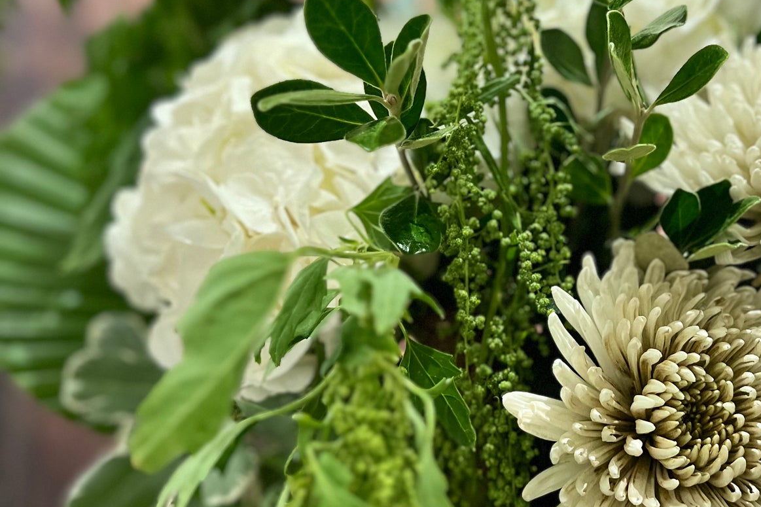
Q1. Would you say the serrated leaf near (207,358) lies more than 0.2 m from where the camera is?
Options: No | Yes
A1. Yes

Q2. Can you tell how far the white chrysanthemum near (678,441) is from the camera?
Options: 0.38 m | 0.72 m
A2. 0.38 m

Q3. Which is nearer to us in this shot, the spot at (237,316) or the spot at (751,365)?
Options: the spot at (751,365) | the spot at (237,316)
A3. the spot at (237,316)

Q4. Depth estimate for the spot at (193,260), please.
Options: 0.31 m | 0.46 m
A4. 0.46 m

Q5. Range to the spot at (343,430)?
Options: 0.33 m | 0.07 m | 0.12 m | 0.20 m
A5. 0.33 m

